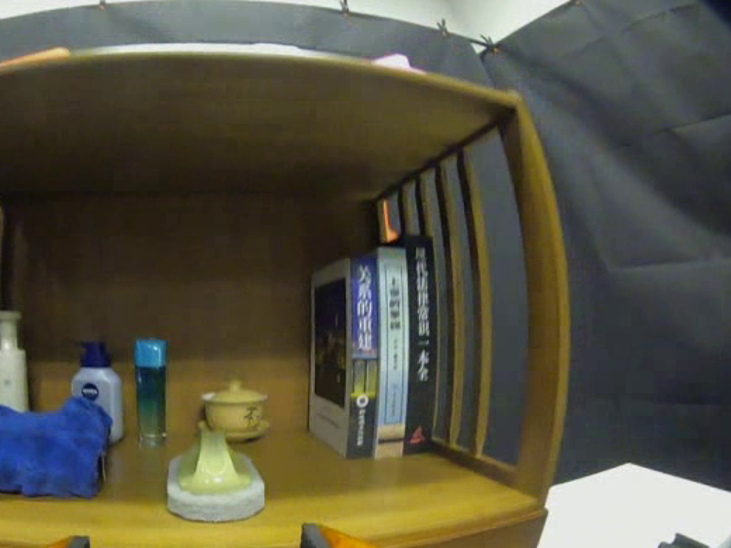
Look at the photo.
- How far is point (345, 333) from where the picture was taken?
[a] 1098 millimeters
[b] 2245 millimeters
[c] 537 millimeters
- [c] 537 millimeters
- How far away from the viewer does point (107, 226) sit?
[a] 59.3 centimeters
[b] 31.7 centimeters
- [a] 59.3 centimeters
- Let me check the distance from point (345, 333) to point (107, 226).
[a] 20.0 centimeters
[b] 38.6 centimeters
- [b] 38.6 centimeters
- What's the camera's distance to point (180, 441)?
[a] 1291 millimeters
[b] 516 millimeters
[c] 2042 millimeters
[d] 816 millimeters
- [b] 516 millimeters
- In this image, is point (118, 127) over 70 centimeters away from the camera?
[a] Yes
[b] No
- [b] No
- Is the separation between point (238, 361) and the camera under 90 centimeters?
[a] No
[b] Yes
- [b] Yes
